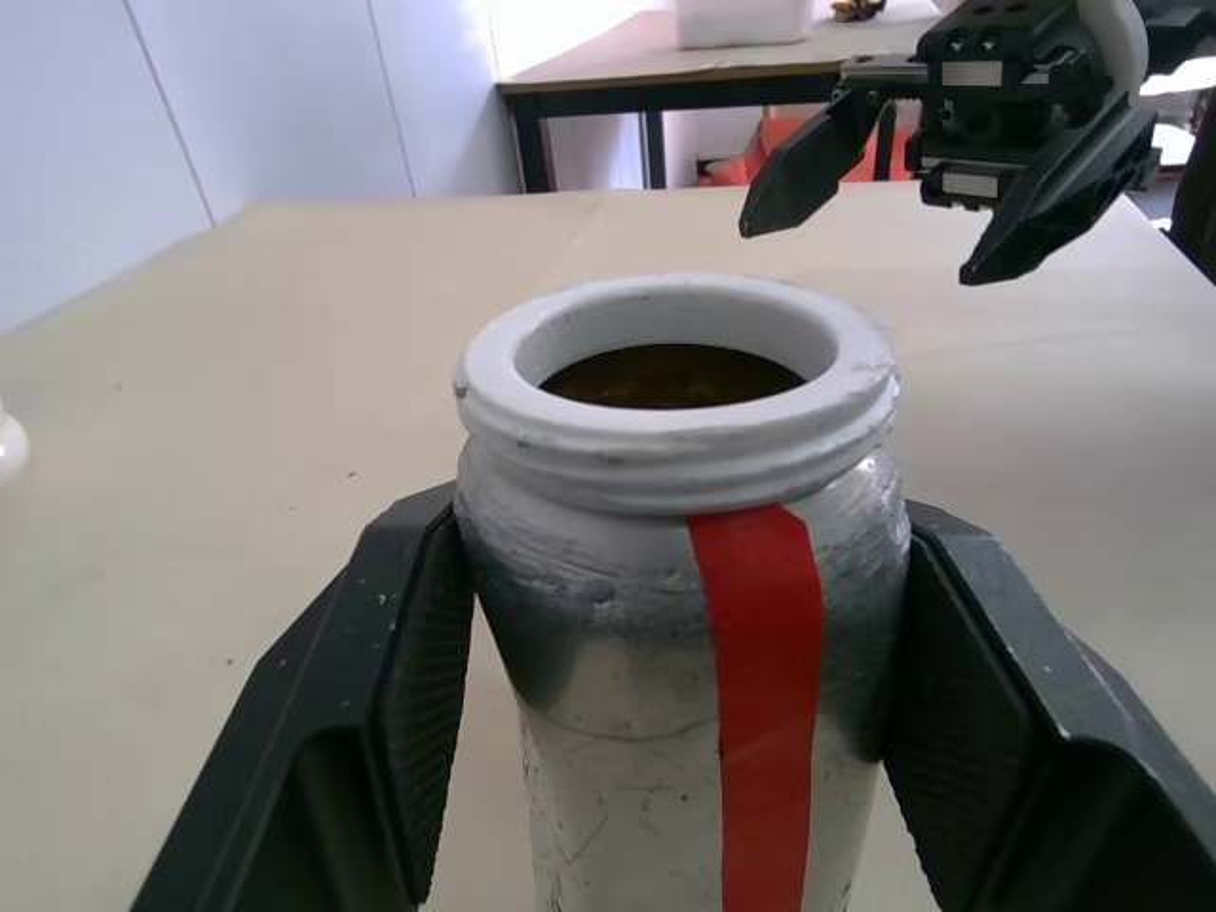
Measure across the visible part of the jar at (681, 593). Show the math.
Actual size ≈ 4.2 cm
Opposite edges: (479, 593), (901, 593)
Size in pixels = 901 - 479 = 422 px
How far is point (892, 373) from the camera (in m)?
0.071
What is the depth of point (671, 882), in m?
0.079
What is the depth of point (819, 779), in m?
0.075
